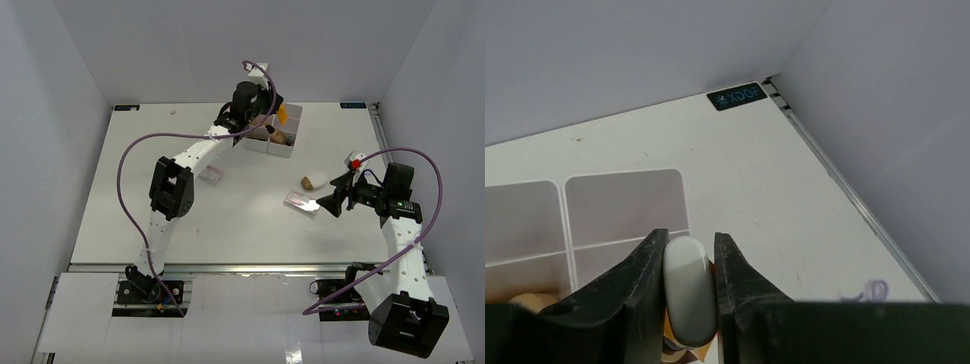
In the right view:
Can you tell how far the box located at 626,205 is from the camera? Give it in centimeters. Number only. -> 31
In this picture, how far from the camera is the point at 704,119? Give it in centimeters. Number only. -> 55
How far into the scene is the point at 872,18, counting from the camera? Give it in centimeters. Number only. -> 55
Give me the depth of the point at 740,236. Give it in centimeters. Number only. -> 47
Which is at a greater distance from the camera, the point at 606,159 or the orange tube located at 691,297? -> point at 606,159
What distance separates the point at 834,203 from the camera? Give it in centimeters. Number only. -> 57
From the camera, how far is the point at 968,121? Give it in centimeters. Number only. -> 50
